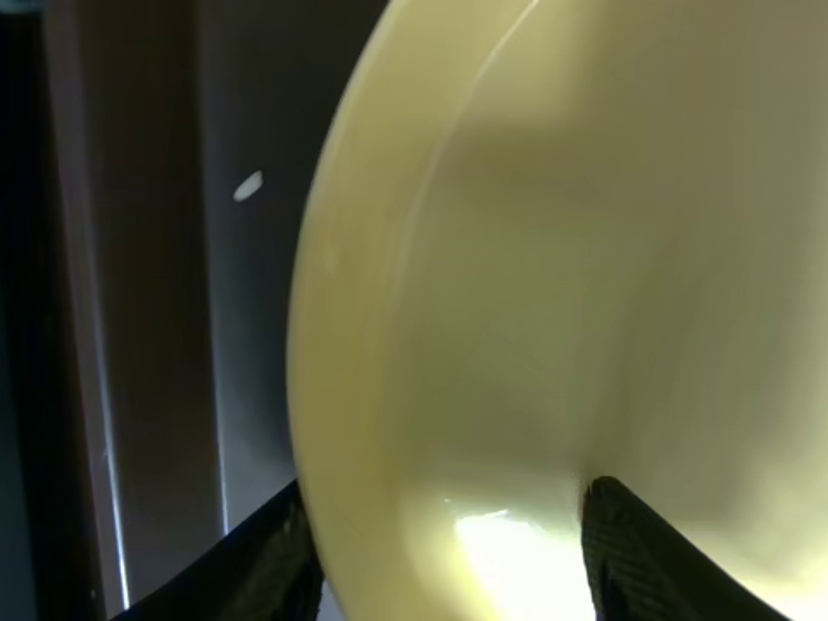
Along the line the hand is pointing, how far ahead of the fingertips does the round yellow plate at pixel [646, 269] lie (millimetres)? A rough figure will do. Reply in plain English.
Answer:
Approx. 7 mm.
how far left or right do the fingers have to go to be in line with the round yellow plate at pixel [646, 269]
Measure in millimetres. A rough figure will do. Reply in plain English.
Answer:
My estimate is 30 mm right.
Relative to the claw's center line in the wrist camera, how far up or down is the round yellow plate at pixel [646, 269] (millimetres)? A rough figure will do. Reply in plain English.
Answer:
Offset is 41 mm up.
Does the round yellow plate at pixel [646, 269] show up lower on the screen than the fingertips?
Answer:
No.
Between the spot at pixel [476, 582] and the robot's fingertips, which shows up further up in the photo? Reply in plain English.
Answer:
The robot's fingertips are further up in the photo.
